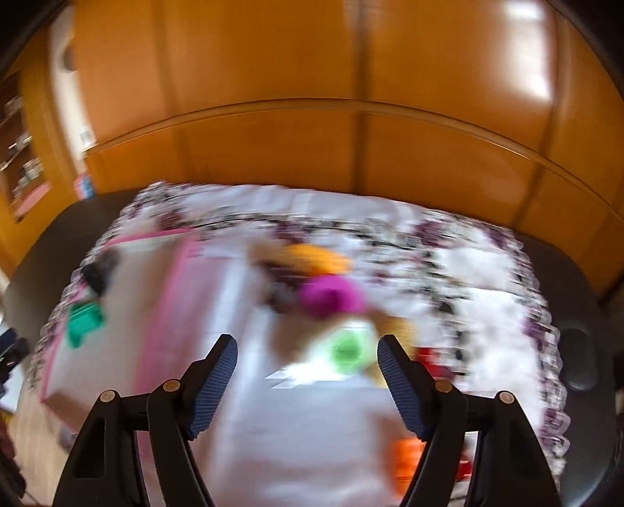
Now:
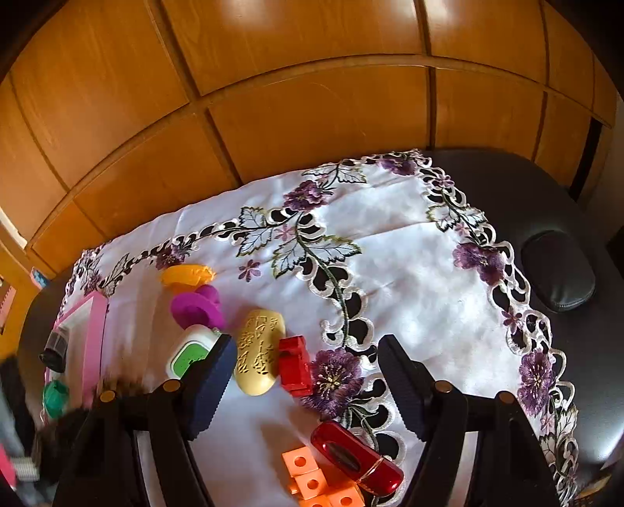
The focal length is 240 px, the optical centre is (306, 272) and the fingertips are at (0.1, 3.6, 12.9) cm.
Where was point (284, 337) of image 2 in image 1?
[414, 346]
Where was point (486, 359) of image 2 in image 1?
[526, 402]
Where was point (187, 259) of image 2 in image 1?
[310, 242]
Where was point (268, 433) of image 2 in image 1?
[380, 424]
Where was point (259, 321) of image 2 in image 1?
[399, 326]
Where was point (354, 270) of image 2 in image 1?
[461, 310]
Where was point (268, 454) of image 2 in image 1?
[375, 442]
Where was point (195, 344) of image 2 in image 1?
[349, 331]
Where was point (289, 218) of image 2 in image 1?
[416, 248]
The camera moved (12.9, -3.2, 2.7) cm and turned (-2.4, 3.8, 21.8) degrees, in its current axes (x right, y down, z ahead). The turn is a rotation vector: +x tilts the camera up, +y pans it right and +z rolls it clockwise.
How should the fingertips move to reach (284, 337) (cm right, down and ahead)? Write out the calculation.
Match in image 1: (414, 346)
Lens distortion: too large to triangulate
Estimated depth: about 19.6 cm
Right of the camera = (x - centre x) * depth / focal length = (284 - 306) * 19.6 / 240 = -1.8 cm
Down from the camera = (y - centre y) * depth / focal length = (337 - 272) * 19.6 / 240 = 5.3 cm
Offset = (right, down, depth) - fingertips = (-1.8, 5.3, 19.6) - (0.1, 3.6, 12.9) = (-1.9, 1.7, 6.7) cm
Between the fingers? no
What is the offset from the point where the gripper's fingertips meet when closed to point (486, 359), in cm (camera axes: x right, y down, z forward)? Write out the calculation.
Match in image 1: (526, 402)
Lens distortion: large, but it has little effect on this depth
Corrected for the turn = (526, 402) rotated by (2.4, -3.8, -21.8) degrees = (523, 302)
Disparity in y = 302 - 359 = -57 px
Pixels from centre = 302 - 272 = 30 px
Depth = (focal length * move down - pixels from centre * move ahead) / disparity = (240 * (-3.2) - 30 * 2.7) / (-57) = (-768 - 81) / (-57) = -849 / (-57) = 14.9 cm
Right of the camera: about 15.0 cm
Down from the camera: about 7.3 cm
Offset = (right, down, depth) - fingertips = (15.0, 7.3, 14.9) - (0.1, 3.6, 12.9) = (14.9, 3.7, 2.0) cm
Between the fingers? no
